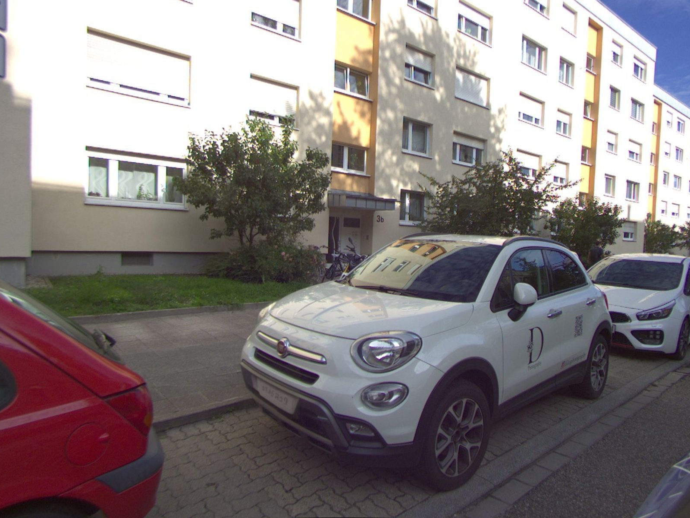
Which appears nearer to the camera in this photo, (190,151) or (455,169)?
(190,151)

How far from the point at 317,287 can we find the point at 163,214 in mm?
9479

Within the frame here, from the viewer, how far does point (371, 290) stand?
3.21 m

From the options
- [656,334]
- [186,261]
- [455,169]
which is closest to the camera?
[656,334]

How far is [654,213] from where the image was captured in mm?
36202

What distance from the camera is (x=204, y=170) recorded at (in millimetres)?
9961

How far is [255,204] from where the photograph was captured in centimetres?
933

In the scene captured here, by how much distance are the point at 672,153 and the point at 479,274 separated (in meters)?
50.6

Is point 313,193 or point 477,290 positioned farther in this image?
point 313,193

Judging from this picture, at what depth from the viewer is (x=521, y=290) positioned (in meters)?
3.16

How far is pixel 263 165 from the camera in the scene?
998cm

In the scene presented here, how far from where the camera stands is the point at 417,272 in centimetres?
488

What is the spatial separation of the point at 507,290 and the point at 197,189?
8692 millimetres

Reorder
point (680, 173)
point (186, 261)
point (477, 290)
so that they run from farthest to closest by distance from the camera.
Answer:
point (680, 173) → point (186, 261) → point (477, 290)

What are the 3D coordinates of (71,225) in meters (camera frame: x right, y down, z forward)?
(-6.64, -0.78, 10.36)

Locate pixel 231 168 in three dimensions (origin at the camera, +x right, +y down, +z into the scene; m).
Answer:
(-2.74, -2.09, 10.32)

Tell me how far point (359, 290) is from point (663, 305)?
5207mm

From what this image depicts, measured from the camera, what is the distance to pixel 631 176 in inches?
1175

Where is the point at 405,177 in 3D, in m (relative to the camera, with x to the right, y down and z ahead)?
(2.37, -3.10, 16.88)

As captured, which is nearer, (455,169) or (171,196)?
(171,196)

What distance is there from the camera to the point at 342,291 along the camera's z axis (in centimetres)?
321

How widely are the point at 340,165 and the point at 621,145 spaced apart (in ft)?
71.1

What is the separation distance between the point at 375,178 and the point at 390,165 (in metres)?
0.89
